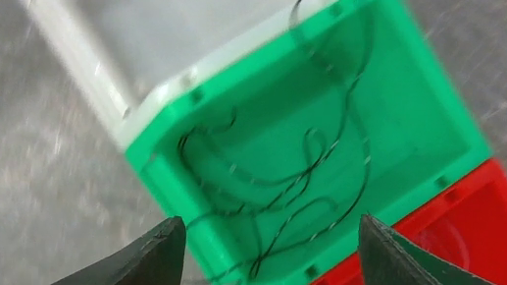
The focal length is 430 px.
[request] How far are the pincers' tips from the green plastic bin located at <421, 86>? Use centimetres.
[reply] The fingertips are 15.4 centimetres from the green plastic bin located at <421, 86>.
